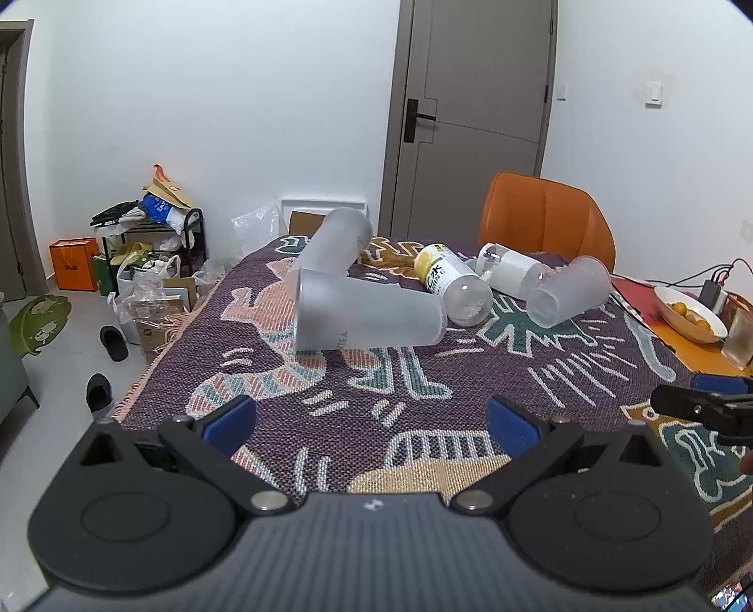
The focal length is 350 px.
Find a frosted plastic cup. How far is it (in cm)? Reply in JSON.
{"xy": [338, 311], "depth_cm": 31.3}
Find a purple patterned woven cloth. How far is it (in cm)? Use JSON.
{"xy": [377, 419], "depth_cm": 28.2}
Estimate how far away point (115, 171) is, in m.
1.545
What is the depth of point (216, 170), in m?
1.639
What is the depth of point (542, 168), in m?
1.666
